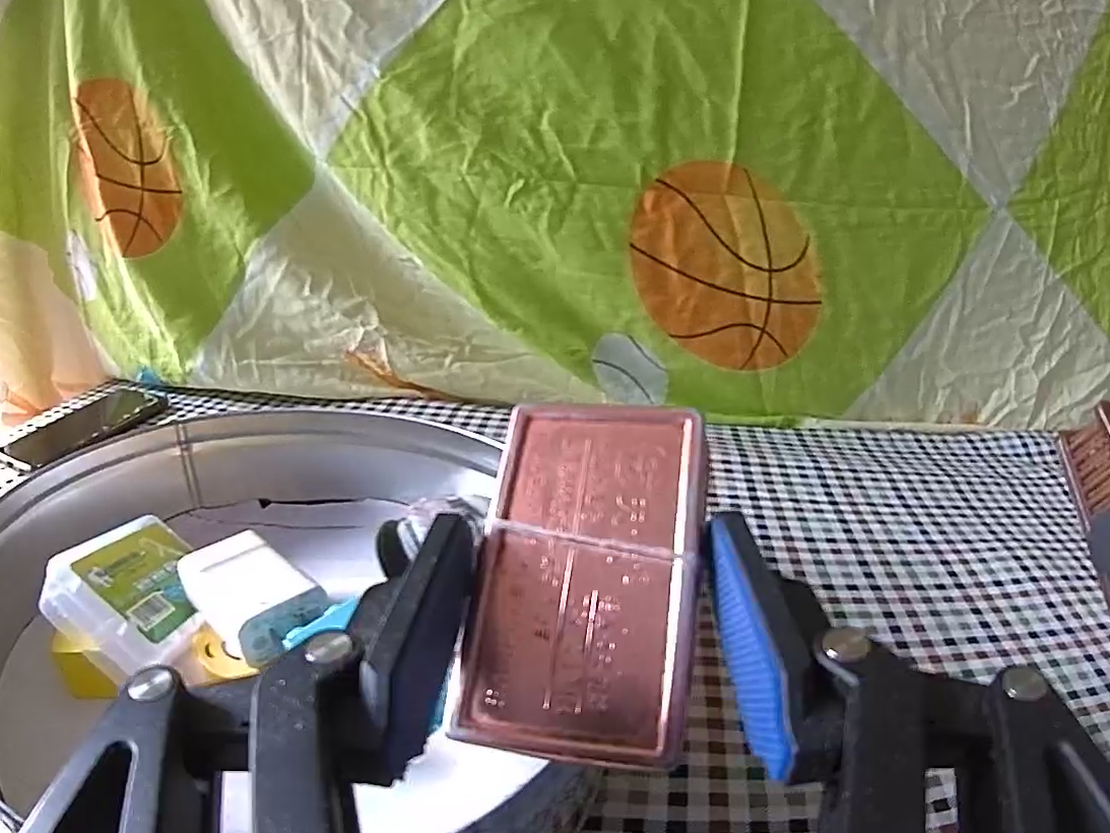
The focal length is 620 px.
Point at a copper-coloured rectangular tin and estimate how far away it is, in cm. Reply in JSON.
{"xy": [580, 641], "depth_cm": 10.2}
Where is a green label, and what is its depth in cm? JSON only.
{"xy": [128, 572], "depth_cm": 17.1}
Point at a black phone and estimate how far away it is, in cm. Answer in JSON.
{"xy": [128, 406], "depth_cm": 42.2}
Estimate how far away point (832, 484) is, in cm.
41.1
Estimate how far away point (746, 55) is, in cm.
39.8
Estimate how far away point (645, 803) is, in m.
0.170
